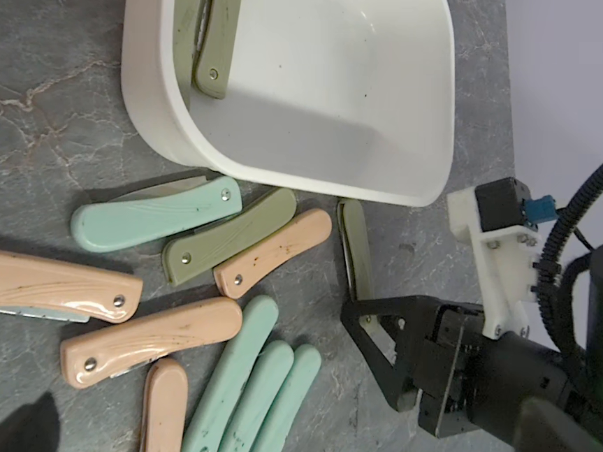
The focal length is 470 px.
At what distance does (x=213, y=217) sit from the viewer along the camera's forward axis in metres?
0.266

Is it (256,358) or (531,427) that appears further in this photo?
(256,358)

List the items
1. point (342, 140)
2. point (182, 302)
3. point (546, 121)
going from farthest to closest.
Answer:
point (546, 121) > point (342, 140) > point (182, 302)

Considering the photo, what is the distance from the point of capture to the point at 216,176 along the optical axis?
27.5 centimetres

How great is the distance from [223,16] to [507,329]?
227mm

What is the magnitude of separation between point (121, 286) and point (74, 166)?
0.058 metres

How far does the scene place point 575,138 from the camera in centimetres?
61.6

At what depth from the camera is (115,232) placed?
0.223m

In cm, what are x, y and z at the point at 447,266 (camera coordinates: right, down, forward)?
(14.2, 3.4, 48.5)

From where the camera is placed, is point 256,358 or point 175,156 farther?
point 256,358

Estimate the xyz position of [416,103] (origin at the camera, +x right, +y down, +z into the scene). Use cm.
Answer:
(8.7, -9.0, 36.0)

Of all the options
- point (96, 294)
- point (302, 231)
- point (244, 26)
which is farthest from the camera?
point (302, 231)

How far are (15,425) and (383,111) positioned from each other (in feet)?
1.104

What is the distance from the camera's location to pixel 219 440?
27.2cm

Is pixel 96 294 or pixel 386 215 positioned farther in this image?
pixel 386 215

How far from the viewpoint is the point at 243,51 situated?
0.287 meters

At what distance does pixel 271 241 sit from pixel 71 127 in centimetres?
13.3

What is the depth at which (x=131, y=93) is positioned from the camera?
0.693 feet

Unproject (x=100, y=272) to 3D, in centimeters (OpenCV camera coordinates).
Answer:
(-9.4, 2.0, 21.8)

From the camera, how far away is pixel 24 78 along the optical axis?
19.7cm

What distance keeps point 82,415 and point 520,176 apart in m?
0.602

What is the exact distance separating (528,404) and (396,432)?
0.346 metres

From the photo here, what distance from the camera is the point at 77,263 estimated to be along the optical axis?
0.213 metres
